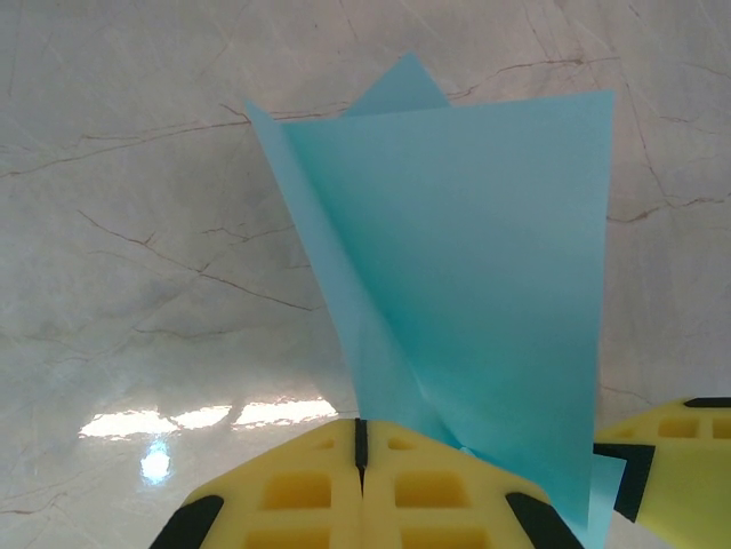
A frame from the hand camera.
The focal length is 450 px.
Depth comparison of the spot at [579, 69] and the spot at [312, 467]: the farther is the spot at [579, 69].
distance from the spot at [312, 467] to the spot at [287, 34] is roughly 10 centimetres
The spot at [498, 437] has a depth from the camera of 13 centimetres.
Of the spot at [230, 503] and the spot at [51, 69], nearest the camera position is the spot at [230, 503].
Checking the spot at [287, 34] against the spot at [409, 472], the farther from the camera turns out to be the spot at [287, 34].
The estimated distance from the spot at [579, 69] to the spot at [498, 437] is 11 centimetres.
